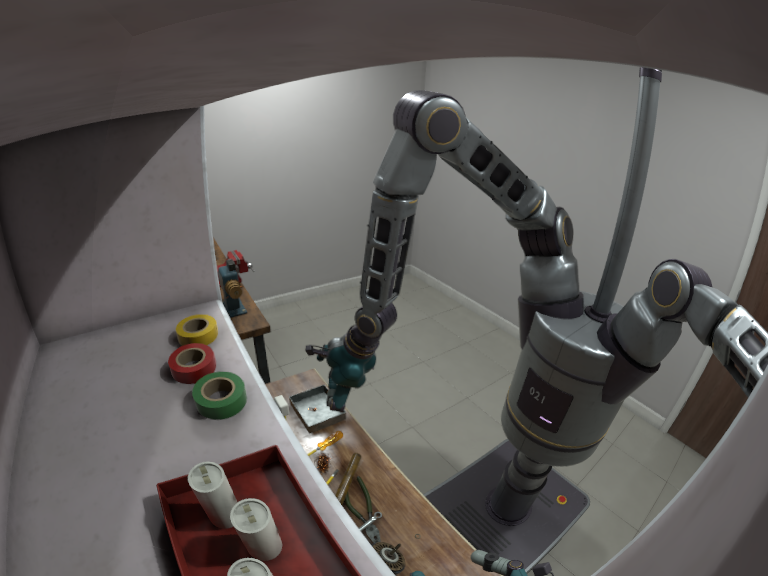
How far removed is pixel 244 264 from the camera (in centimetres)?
183.1

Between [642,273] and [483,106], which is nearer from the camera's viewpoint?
[642,273]

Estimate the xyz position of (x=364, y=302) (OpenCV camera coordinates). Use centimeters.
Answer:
(-4.2, 3.1, 80.2)

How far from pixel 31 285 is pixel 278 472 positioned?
18.83 inches

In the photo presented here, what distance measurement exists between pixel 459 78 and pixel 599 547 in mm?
3393

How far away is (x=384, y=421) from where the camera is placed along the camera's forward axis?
208.1 centimetres

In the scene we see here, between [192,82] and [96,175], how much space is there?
1.408 feet

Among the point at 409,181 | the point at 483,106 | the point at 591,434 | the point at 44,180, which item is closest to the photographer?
the point at 44,180

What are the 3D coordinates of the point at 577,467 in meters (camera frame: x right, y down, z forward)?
(1.096, 1.017, 1.742)

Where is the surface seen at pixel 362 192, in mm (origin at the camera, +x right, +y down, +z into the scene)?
(-192, -851, 3241)

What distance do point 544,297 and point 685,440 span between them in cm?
208.1

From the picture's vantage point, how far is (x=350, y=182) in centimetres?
312.9

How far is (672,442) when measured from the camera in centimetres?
180.9

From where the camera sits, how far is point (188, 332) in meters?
0.472

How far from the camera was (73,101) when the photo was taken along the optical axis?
0.350ft

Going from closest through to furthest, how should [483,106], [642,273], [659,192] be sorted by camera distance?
[659,192] < [642,273] < [483,106]

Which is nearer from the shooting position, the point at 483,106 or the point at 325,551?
the point at 325,551

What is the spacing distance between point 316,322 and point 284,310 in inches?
13.69

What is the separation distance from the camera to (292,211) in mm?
2931

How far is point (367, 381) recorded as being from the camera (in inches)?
94.39

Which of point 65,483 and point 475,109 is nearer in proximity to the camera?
point 65,483

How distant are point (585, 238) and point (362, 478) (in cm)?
210.5

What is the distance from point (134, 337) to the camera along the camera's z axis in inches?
18.76
